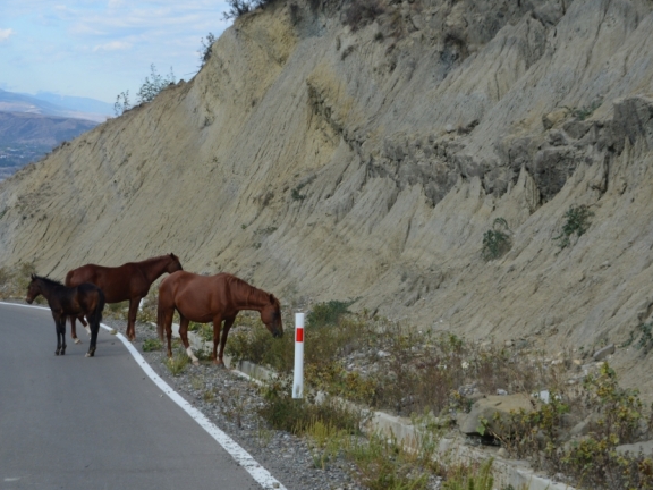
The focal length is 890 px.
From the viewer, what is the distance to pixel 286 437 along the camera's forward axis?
30.6 feet

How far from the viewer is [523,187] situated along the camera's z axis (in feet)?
58.5

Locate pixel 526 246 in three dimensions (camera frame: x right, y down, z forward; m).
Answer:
(3.54, 0.03, 16.01)

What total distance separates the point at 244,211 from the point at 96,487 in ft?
78.9

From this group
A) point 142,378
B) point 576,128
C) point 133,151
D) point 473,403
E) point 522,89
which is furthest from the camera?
point 133,151

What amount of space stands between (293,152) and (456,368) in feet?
68.0

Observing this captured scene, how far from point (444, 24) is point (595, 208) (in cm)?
1155

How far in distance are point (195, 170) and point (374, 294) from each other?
18.1 m

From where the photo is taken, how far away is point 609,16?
63.1ft

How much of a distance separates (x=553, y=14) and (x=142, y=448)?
53.8ft

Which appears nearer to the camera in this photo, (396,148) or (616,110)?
(616,110)

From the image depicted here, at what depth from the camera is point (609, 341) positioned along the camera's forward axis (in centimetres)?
1149

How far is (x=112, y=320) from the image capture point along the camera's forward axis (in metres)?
22.9

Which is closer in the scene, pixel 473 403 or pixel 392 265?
pixel 473 403

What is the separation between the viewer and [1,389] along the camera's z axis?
39.8 feet

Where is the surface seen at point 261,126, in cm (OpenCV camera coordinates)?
(-246, -447, 3346)

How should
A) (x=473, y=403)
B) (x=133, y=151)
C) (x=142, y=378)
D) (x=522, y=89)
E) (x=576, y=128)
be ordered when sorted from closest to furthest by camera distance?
(x=473, y=403)
(x=142, y=378)
(x=576, y=128)
(x=522, y=89)
(x=133, y=151)

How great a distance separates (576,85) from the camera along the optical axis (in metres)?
18.5

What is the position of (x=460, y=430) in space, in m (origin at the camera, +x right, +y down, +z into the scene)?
(1.29, 1.78, 8.65)

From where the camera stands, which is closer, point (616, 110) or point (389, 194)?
point (616, 110)

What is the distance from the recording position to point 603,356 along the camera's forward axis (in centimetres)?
1115

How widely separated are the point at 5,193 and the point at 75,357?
3239 cm

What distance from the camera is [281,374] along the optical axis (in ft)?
40.7
